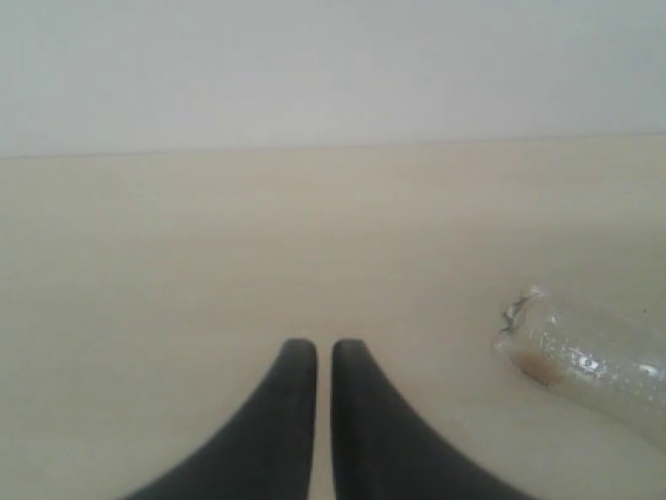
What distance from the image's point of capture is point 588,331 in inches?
16.07

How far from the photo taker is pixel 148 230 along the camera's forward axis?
540 mm

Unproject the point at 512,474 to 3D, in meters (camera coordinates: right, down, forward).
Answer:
(0.093, 0.116, 0.320)

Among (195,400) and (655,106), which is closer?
(195,400)

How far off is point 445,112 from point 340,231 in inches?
8.17

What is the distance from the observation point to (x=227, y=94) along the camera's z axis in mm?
631

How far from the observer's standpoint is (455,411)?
35.6 centimetres

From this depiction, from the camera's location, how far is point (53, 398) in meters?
0.380

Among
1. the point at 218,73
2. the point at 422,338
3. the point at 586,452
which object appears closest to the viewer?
the point at 586,452

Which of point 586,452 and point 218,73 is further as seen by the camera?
point 218,73

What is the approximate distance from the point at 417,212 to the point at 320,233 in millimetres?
91

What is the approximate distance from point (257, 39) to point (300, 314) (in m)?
0.301

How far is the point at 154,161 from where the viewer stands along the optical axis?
65.6 centimetres

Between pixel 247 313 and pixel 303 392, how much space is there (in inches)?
13.89

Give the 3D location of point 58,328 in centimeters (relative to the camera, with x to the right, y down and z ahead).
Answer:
(-19.3, 5.5, 43.4)

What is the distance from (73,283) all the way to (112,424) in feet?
0.521

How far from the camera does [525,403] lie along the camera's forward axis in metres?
0.359

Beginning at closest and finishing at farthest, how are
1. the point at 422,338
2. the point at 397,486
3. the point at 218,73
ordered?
1. the point at 397,486
2. the point at 422,338
3. the point at 218,73

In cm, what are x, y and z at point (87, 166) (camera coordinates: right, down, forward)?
(-26.1, -8.9, 65.1)

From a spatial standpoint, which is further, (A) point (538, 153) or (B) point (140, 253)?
(A) point (538, 153)

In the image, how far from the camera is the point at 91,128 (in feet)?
2.147

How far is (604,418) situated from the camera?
348 mm

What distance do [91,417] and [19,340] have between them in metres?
0.102
